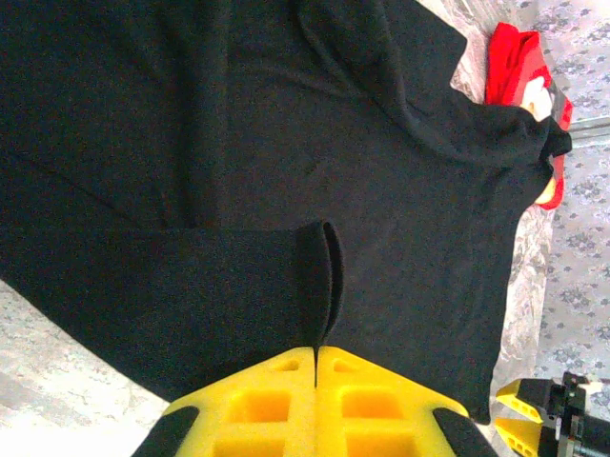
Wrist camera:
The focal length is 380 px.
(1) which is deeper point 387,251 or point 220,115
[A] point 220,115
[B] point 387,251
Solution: B
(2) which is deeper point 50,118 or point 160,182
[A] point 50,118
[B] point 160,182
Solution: B
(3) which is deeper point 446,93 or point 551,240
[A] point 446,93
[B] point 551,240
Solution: B
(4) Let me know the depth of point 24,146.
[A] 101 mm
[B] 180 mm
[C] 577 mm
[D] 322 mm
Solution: B
